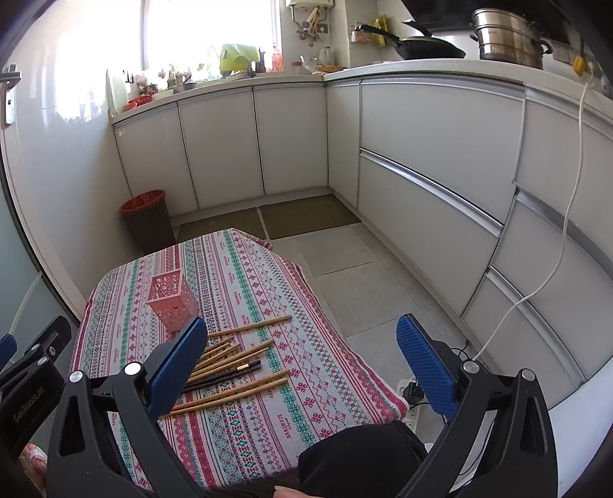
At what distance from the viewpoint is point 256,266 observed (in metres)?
0.57

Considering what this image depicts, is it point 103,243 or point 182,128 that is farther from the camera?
point 182,128

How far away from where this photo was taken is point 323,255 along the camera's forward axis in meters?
1.01

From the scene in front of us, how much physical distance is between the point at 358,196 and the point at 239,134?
701mm

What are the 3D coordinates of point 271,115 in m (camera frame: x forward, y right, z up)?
(1.093, -0.167, 0.733)

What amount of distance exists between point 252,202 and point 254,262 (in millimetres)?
876

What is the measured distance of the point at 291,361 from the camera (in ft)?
1.19

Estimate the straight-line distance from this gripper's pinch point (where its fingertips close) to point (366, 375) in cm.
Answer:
28.8

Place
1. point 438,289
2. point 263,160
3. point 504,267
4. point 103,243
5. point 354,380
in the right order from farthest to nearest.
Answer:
point 263,160
point 103,243
point 438,289
point 504,267
point 354,380

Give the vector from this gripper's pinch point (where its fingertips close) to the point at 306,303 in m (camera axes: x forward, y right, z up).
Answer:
(0.338, 0.007, -0.063)

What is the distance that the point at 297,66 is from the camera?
1.33 metres

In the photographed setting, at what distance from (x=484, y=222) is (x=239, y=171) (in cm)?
117.9

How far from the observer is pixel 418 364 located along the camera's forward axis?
0.08 m

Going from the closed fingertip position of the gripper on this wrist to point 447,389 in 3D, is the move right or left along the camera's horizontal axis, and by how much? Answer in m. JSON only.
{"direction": "right", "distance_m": 0.048}

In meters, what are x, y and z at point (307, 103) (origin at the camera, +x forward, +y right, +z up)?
(1.102, 0.028, 0.818)

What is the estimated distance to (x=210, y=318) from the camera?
442 millimetres

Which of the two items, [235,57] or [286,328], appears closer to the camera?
[286,328]

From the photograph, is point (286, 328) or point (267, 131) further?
point (267, 131)

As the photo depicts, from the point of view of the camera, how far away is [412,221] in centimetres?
74.9

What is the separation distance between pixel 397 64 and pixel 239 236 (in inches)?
29.10

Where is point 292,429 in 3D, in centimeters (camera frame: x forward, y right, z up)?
(26.8, -1.5, -25.1)

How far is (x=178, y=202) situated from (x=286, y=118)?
77.0cm

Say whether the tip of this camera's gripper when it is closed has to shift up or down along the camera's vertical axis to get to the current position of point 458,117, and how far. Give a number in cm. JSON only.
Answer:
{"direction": "up", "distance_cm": 37.6}

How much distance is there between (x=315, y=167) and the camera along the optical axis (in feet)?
4.42

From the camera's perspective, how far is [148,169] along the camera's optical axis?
1037 mm

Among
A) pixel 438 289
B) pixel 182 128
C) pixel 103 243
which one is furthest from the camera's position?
pixel 182 128

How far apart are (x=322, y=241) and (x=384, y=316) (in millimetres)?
486
